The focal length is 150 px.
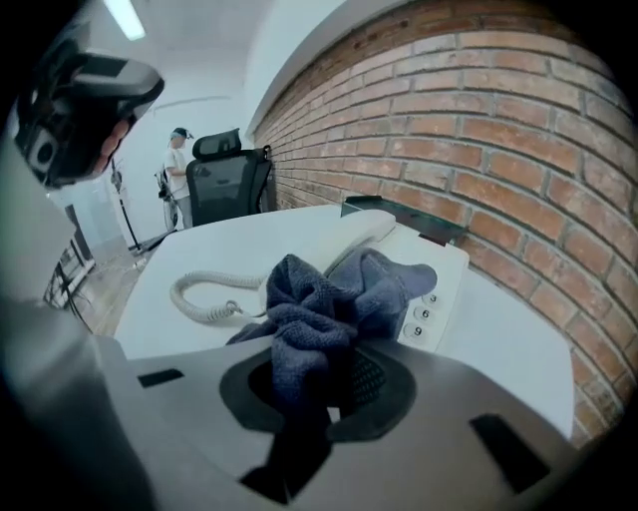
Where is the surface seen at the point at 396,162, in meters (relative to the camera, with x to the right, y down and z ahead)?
(0.195, -0.248, 0.337)

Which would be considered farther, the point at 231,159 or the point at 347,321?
the point at 231,159

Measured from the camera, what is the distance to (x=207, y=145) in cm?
69.9

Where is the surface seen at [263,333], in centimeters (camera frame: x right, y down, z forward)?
(-3.7, 4.9, 8.5)

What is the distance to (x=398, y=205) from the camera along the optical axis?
1.182ft

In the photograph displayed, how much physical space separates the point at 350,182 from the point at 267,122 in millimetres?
1476

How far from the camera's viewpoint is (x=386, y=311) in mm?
86

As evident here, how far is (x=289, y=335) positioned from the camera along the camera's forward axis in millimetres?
68

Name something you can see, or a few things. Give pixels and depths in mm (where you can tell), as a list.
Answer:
- cloth (329, 300): 79 mm
- person (177, 171)
- telephone (439, 284)

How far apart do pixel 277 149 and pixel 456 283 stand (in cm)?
143.6

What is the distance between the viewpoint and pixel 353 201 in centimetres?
34.8

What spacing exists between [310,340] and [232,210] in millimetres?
1004

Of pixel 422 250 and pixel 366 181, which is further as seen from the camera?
pixel 366 181

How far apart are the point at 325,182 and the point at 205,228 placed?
0.507 meters

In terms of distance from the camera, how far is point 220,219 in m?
0.847

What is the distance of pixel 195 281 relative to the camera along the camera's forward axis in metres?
0.191

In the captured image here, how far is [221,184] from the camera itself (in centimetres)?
78.9

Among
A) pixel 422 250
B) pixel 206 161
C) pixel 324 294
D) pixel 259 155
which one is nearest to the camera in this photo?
pixel 324 294
